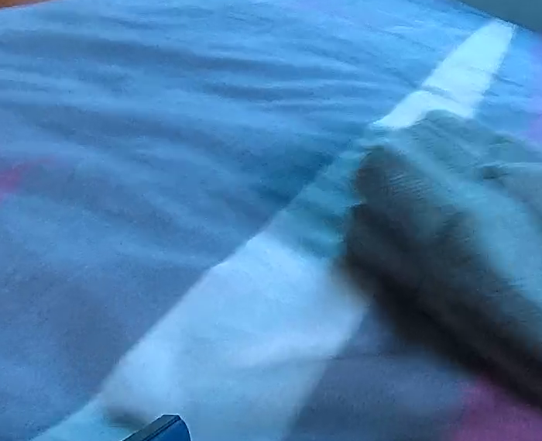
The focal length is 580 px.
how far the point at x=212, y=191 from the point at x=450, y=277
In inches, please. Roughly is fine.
roughly 4 inches
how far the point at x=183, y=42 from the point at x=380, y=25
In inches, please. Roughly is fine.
roughly 10 inches
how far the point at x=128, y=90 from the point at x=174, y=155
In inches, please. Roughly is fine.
roughly 3 inches
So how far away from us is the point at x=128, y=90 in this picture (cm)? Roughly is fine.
roughly 31 centimetres
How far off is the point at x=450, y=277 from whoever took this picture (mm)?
roughly 186 millimetres
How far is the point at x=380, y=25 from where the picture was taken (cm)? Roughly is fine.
roughly 55 centimetres
